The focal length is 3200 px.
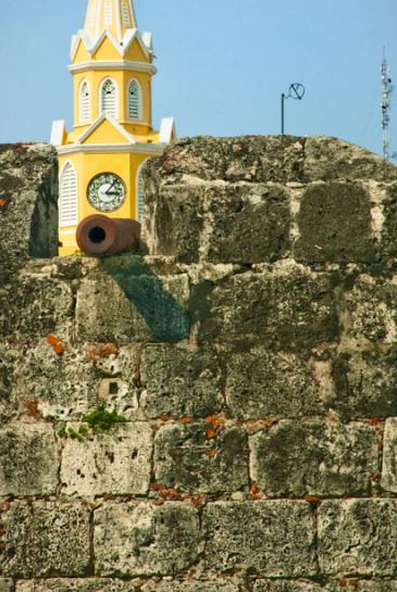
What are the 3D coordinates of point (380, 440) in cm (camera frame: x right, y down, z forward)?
(79, 63, 1390)

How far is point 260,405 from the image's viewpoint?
1402 cm

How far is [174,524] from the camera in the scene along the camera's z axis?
13.9m

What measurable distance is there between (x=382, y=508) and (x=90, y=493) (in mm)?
1282

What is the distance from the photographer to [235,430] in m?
14.0

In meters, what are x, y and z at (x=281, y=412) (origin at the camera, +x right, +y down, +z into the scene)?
(0.36, 0.51, 14.01)

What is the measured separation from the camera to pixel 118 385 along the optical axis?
14.1 meters

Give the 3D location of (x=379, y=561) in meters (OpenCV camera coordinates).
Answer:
(0.78, 1.15, 13.82)

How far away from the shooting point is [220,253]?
14.3 m

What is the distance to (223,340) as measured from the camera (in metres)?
14.1

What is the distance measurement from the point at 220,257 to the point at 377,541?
1.49 meters

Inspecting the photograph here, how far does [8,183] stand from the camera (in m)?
14.9

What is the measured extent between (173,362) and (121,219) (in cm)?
81

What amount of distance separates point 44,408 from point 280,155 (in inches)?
64.3

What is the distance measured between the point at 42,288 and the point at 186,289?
657 millimetres

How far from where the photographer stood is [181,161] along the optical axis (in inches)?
581

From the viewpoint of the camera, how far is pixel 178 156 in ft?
48.5

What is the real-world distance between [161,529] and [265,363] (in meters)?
0.87
